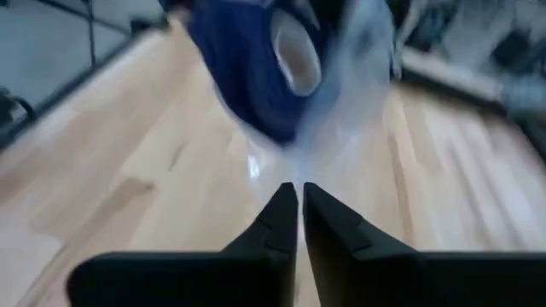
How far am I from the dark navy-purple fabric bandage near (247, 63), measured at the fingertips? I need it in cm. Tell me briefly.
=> Around 5.4 cm to the dark navy-purple fabric bandage near (247, 63).
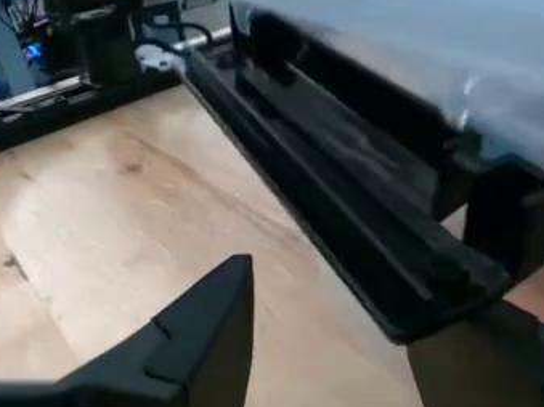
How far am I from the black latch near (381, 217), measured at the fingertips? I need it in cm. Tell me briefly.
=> Around 2.7 cm to the black latch near (381, 217).
